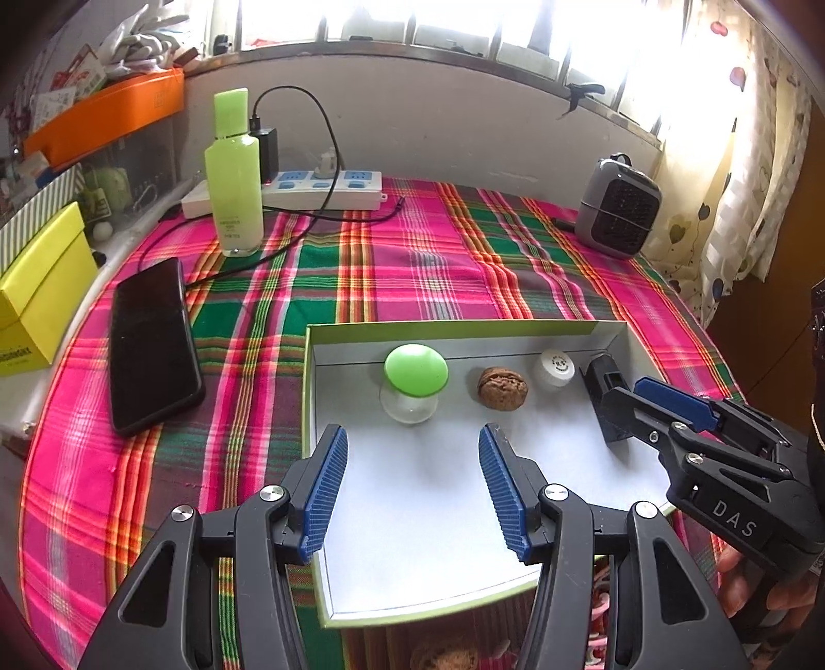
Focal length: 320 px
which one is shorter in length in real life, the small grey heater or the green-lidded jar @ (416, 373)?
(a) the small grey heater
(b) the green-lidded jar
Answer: (b)
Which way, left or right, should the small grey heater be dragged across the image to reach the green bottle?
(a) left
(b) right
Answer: (a)
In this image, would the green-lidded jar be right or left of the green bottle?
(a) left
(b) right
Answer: (b)
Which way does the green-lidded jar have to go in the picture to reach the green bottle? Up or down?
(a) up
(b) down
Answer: (a)
